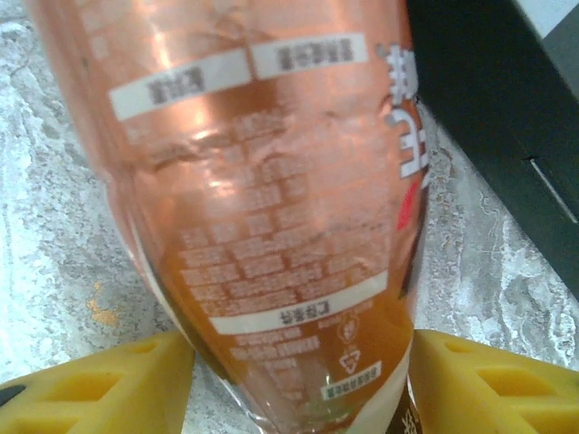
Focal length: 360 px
Of the pair the orange-brown bottle seen at column 271, row 181 and point column 451, row 296, the one farther out is point column 451, row 296.
The camera is separated from point column 439, row 392 by 74mm.
The camera is separated from point column 25, row 70 by 84mm.
Comparing point column 484, row 193 and point column 489, row 362, the smaller distance from the camera belongs to point column 489, row 362.
